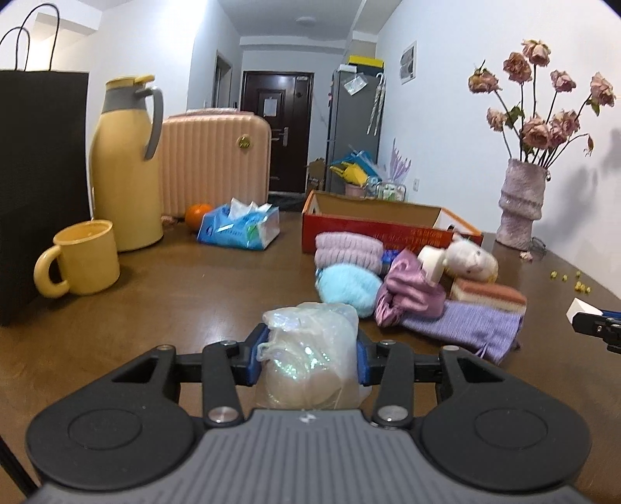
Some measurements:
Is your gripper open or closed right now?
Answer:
Closed around an object
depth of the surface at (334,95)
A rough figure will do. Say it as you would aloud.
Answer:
Two hundred seventy-nine centimetres.
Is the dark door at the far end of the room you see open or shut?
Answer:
Shut
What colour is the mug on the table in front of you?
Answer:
Yellow
